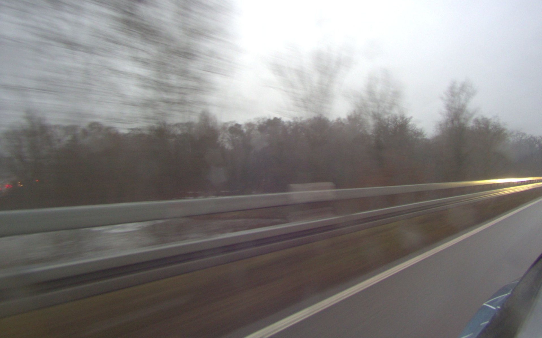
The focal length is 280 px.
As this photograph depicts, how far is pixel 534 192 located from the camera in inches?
730

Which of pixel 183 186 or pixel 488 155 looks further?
pixel 488 155

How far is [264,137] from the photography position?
1335 centimetres

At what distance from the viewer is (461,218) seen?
837 cm

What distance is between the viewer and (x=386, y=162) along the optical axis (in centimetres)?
1539

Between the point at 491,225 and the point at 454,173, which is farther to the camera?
the point at 454,173

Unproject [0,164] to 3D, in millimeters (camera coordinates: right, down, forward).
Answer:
(-4475, -16, 4693)

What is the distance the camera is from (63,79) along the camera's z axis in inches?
225

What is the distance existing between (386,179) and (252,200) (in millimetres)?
9566

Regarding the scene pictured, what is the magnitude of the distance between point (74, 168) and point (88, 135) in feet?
3.89

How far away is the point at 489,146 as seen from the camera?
26422mm

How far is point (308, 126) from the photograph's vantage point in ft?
41.5

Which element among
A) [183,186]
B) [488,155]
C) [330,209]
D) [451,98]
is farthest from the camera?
[488,155]

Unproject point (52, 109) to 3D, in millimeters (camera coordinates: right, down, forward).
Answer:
(-4186, -1049, 5462)

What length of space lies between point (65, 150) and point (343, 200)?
576cm

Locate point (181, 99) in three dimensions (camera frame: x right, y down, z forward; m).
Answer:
(-2.08, -1.57, 6.82)

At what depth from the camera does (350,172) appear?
1411cm

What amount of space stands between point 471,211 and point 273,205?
54.7m

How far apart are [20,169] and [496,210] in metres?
13.8

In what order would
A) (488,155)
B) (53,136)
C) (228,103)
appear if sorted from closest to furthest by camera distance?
(53,136) → (228,103) → (488,155)

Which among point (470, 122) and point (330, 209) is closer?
point (330, 209)

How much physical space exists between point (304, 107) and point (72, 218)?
32.2 feet

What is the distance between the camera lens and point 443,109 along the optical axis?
25286 mm
